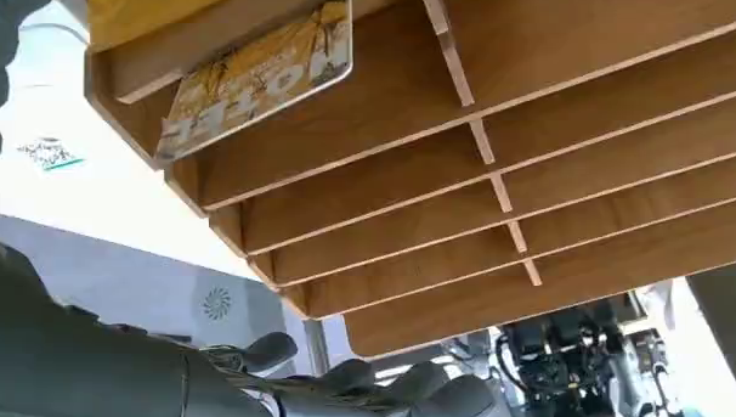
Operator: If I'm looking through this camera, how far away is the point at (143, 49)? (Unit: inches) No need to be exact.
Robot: approximately 6 in
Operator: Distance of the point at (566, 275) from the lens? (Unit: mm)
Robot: approximately 233 mm
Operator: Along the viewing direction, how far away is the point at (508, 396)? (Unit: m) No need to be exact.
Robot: approximately 2.00 m
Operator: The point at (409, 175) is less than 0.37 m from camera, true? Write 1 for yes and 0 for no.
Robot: 1
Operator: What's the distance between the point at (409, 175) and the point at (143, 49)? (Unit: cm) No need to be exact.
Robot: approximately 10 cm
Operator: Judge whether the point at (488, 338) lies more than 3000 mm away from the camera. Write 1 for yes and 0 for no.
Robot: 0
